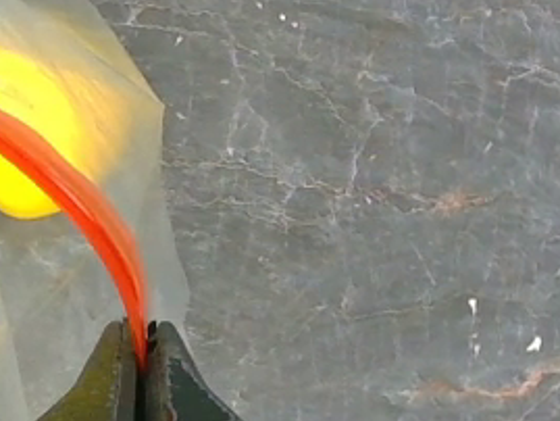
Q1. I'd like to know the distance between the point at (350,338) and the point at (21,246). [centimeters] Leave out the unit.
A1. 17.6

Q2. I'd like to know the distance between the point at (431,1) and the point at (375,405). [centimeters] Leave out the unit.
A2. 21.4

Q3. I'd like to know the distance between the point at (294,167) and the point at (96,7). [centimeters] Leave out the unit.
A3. 12.4

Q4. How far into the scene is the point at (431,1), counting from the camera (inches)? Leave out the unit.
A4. 17.7

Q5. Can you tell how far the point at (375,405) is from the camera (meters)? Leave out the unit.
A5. 0.434

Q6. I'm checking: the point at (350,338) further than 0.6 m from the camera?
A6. No.

